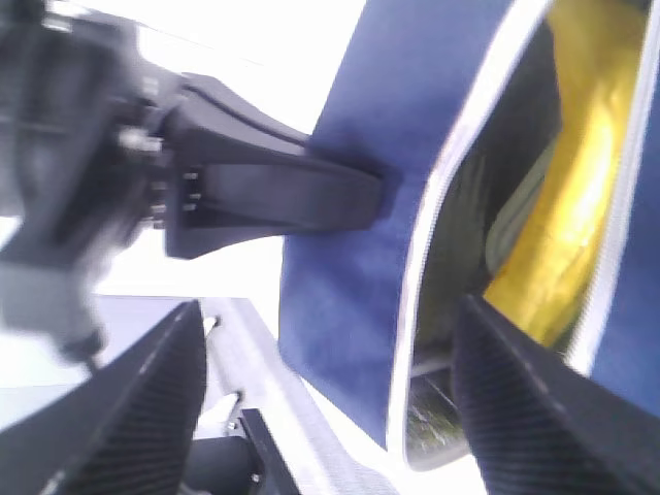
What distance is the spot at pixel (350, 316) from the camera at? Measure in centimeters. 18.6 centimeters
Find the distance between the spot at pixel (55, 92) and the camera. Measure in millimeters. 143 millimeters
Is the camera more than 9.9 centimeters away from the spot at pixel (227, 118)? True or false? True
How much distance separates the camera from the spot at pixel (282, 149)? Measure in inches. 6.3 inches
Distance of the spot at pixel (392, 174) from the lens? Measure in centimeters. 16.7 centimeters
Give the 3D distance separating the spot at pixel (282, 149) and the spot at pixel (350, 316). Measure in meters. 0.067 meters
